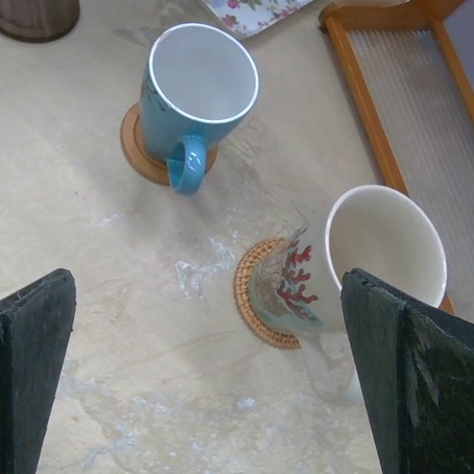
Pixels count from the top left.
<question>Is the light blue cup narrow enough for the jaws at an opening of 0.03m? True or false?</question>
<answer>false</answer>
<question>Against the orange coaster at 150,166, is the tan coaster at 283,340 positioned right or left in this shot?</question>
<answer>right</answer>
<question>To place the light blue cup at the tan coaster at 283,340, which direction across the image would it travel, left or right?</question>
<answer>right</answer>
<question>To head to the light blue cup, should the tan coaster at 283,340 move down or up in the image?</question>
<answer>up</answer>
